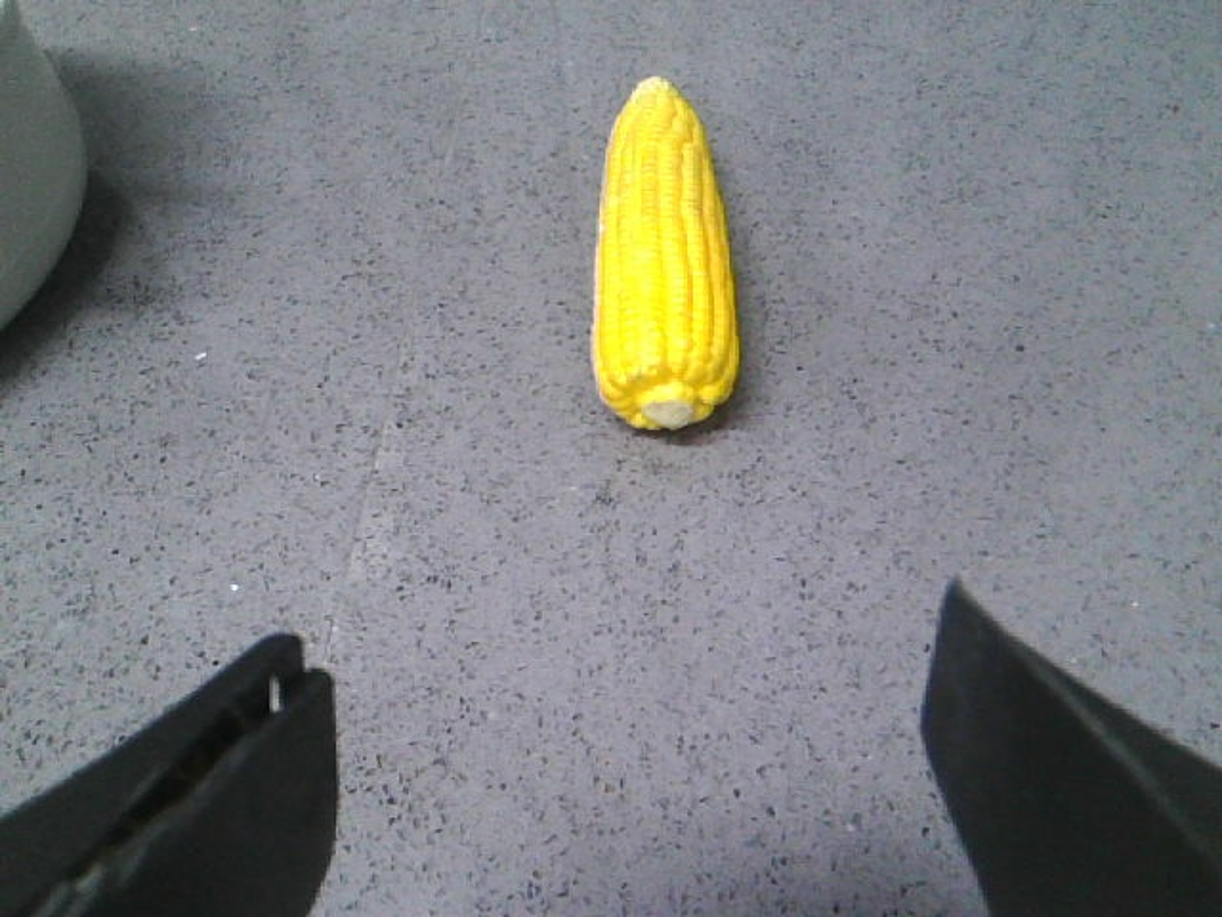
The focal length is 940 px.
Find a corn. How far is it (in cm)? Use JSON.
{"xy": [663, 339], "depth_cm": 31.1}
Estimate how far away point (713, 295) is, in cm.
32.5
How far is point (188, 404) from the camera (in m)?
0.357
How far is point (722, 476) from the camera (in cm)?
32.8
